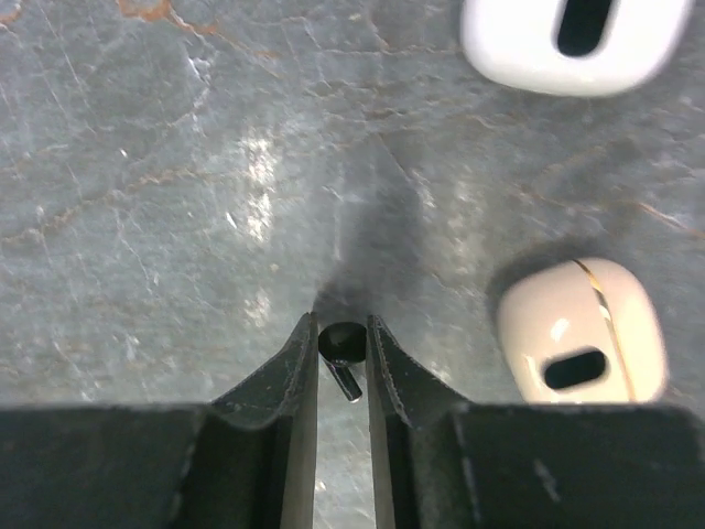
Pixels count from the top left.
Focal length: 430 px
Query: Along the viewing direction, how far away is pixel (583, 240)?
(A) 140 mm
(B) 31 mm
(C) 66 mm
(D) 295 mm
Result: (A) 140 mm
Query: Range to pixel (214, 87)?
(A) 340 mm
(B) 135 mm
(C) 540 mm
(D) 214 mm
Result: (B) 135 mm
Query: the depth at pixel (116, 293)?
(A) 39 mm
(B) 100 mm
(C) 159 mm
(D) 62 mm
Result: (C) 159 mm
